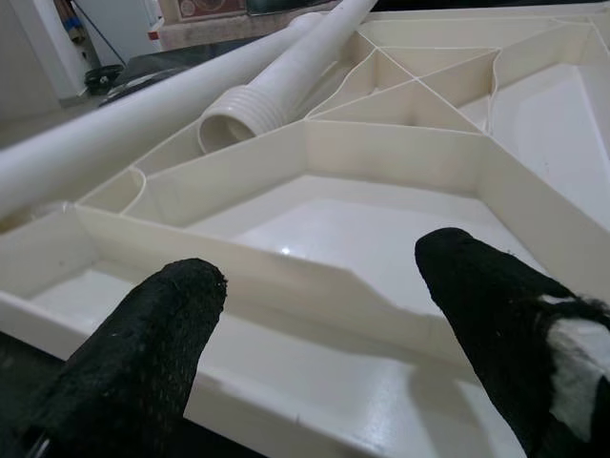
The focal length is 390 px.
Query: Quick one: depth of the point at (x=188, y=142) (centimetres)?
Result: 23.5
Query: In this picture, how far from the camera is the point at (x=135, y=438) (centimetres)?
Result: 6.1
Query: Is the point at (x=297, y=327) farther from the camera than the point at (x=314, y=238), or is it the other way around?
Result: point at (x=314, y=238)
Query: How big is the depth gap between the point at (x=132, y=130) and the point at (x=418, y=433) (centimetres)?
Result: 9.9
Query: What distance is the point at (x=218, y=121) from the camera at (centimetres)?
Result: 23.1
